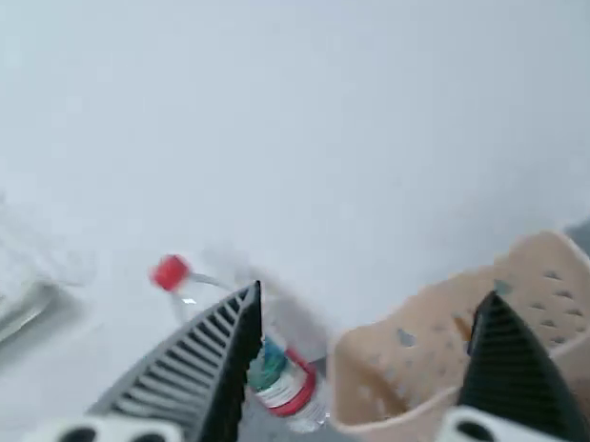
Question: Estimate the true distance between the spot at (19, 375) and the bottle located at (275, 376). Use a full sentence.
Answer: The distance separating the spot at (19, 375) and the bottle located at (275, 376) is roughly 33.9 cm.

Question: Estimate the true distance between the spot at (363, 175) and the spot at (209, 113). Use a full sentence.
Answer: The distance separating the spot at (363, 175) and the spot at (209, 113) is roughly 14.8 cm.

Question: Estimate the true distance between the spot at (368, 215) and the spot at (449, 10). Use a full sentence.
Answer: The distance separating the spot at (368, 215) and the spot at (449, 10) is roughly 18.3 cm.

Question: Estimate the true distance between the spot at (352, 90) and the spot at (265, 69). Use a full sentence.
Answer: The distance separating the spot at (352, 90) and the spot at (265, 69) is roughly 7.3 cm.

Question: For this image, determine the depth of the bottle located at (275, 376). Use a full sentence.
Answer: Seen from the camera, the bottle located at (275, 376) lies at a depth of 40.1 cm.

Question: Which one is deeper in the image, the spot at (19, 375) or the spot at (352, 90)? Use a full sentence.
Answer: Between the spot at (352, 90) and the spot at (19, 375), the greater distance from the camera belongs to the spot at (19, 375).

